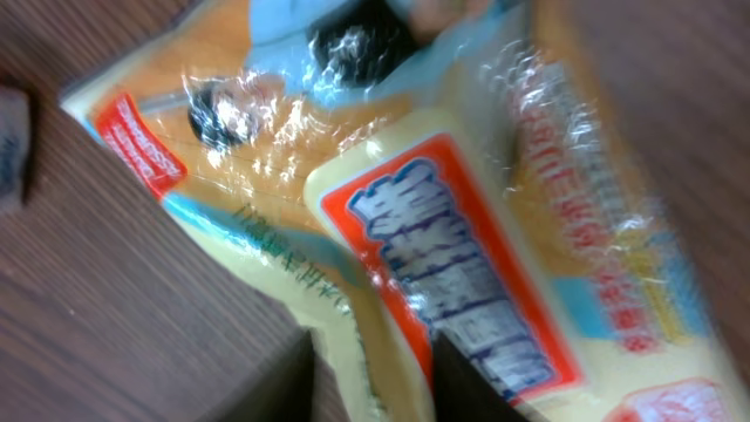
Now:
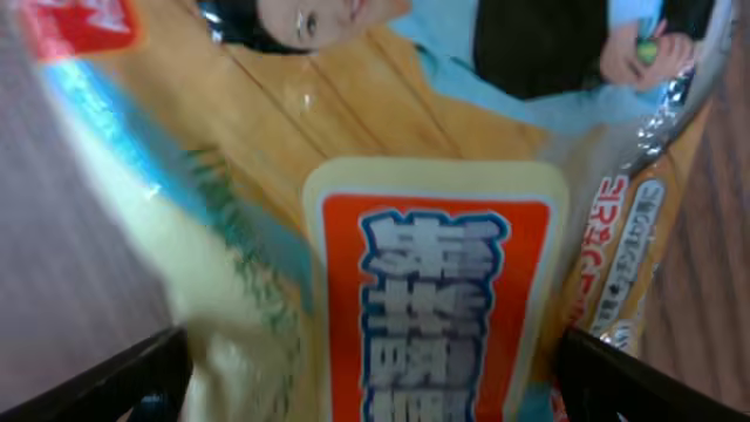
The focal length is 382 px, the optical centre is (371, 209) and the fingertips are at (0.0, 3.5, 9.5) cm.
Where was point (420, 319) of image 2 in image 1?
[429, 256]
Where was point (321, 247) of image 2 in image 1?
[338, 235]
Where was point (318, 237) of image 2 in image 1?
[332, 229]
